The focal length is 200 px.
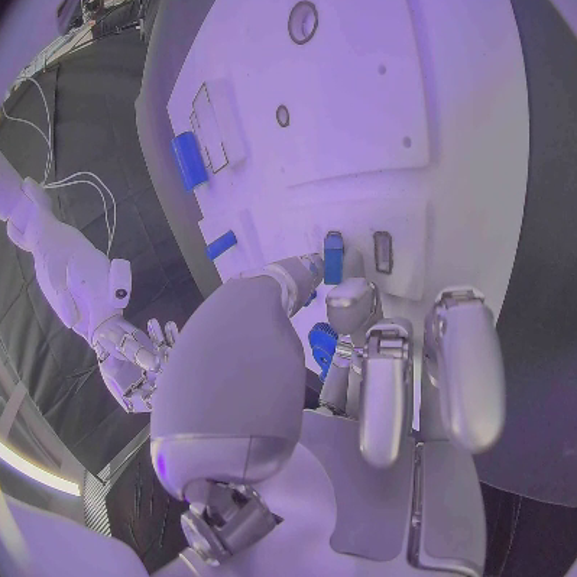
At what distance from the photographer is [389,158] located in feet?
0.272

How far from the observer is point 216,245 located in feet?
0.730

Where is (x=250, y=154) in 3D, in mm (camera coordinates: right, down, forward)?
(-36, -97, 164)

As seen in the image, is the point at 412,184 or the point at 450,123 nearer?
the point at 450,123

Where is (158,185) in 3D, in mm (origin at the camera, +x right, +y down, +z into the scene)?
(-386, -242, 492)

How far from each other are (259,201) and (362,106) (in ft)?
0.416

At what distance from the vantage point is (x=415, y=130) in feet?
0.222

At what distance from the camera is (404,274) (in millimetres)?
107

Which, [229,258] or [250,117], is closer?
[250,117]

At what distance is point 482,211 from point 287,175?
0.126 m

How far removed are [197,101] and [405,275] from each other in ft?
0.721

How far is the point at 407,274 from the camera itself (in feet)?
0.346

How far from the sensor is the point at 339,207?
12.1cm

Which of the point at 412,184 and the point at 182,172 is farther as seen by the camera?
the point at 182,172

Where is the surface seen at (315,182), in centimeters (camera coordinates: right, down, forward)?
(1.8, -6.0, 13.2)

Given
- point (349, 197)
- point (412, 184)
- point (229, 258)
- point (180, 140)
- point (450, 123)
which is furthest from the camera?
point (229, 258)

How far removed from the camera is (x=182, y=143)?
0.684 feet

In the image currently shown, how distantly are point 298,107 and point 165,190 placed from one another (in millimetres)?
494

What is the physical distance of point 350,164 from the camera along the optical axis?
10.0 cm

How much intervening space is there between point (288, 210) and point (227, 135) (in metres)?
0.080

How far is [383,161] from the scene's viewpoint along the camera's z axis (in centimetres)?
8.6

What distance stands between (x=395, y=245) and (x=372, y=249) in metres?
0.016

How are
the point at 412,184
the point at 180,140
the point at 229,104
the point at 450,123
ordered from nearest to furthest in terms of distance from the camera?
1. the point at 450,123
2. the point at 412,184
3. the point at 229,104
4. the point at 180,140
